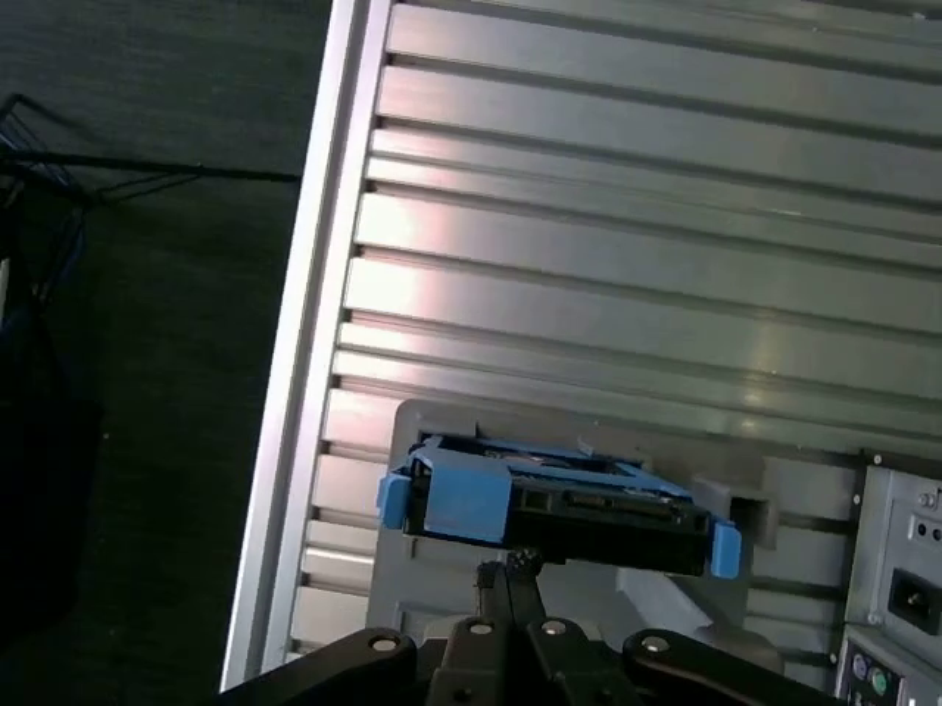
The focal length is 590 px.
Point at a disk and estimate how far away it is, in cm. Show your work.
Location: (560, 500)
Edges: (381, 479), (739, 533)
Size in the image = √((739 - 381)² + (533 - 479)²) = 362 px
True size ≈ 11.4 cm
Depth = focal length × true size / size in the image = 590 × 11.4 / 362 = 18.6 cm
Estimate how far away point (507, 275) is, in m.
0.349
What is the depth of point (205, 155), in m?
1.189
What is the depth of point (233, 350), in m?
1.168
